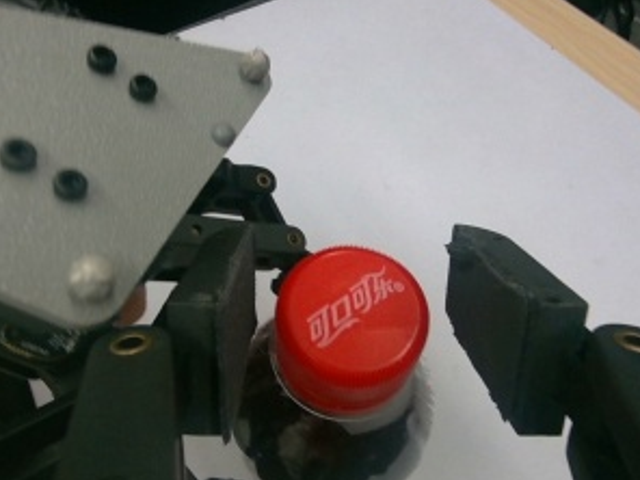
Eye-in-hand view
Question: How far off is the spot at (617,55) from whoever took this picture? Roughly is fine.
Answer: Approx. 46 centimeters.

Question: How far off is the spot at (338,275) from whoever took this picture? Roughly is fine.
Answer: Approx. 8 centimeters.

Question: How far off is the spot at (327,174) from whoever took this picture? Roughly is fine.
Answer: Approx. 35 centimeters.

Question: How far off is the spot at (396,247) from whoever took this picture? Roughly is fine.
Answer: Approx. 32 centimeters.

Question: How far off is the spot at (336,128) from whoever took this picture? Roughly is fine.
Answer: Approx. 38 centimeters.

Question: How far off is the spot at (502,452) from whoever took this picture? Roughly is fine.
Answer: Approx. 26 centimeters.

